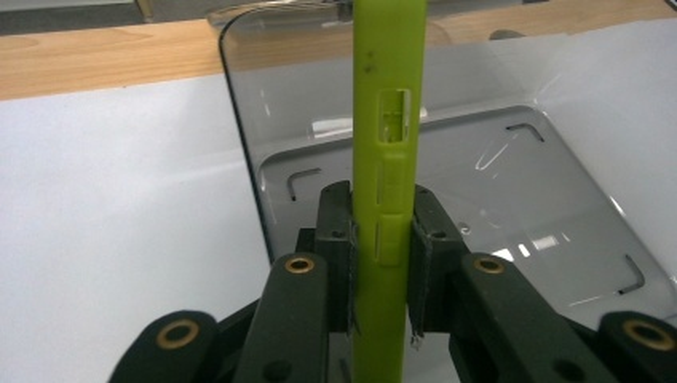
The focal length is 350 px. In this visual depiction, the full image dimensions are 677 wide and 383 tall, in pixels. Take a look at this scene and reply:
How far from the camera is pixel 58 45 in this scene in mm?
281

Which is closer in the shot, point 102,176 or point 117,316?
point 117,316

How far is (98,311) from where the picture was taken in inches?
6.59

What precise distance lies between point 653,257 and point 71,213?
1.134 feet

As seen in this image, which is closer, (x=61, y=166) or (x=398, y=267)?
(x=398, y=267)

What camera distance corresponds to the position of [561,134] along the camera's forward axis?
0.847 ft

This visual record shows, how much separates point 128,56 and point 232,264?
0.695 feet

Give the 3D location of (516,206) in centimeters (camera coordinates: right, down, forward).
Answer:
(11.5, 1.0, 22.1)

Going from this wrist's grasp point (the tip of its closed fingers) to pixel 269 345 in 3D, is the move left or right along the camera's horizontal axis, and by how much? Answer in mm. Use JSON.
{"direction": "left", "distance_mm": 21}

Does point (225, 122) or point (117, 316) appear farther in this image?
point (225, 122)

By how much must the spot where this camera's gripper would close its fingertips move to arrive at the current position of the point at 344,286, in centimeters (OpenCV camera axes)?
(-0.9, 1.6, -3.1)

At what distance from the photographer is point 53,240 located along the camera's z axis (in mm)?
182

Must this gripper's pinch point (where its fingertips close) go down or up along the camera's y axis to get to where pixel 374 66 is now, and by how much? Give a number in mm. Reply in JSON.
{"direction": "up", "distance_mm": 36}

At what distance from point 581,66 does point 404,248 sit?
1.040 ft

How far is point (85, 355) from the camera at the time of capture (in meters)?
0.158

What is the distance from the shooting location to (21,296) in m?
0.167

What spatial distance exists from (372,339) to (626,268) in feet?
0.652

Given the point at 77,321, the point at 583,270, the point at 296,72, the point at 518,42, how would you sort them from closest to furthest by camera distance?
the point at 77,321 < the point at 583,270 < the point at 296,72 < the point at 518,42

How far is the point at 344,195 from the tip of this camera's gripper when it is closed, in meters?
0.011

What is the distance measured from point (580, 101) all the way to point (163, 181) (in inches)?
12.49

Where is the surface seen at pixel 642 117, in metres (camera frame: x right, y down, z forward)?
(0.246, -0.059, 0.277)

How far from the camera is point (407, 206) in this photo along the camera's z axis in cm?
8.8

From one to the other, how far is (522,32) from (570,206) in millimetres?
184

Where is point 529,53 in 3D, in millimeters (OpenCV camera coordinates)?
(169, -121, 303)

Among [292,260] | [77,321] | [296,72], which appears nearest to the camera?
[292,260]

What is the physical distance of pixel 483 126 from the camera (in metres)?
0.253

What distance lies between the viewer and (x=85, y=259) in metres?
0.179
